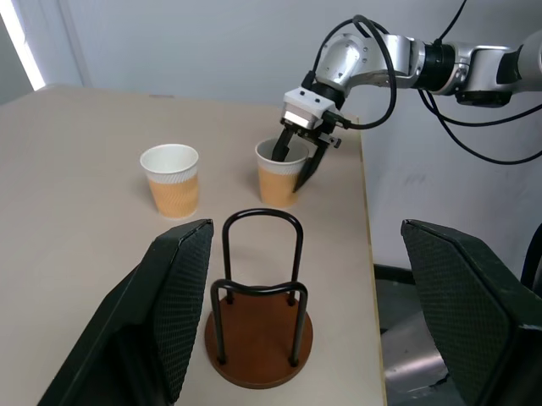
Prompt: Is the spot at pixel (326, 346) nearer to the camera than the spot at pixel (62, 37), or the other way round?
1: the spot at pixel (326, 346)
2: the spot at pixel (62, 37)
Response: 1: the spot at pixel (326, 346)

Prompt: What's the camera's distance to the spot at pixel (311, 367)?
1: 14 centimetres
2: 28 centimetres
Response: 2: 28 centimetres

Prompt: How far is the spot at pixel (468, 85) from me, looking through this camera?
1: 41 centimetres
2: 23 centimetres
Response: 1: 41 centimetres

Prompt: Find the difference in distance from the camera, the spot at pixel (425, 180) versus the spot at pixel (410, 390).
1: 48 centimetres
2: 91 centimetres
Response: 1: 48 centimetres

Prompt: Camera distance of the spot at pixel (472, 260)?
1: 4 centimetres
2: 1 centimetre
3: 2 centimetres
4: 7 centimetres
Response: 4: 7 centimetres

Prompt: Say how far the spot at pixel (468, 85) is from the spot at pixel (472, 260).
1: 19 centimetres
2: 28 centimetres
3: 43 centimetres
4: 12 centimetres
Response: 3: 43 centimetres

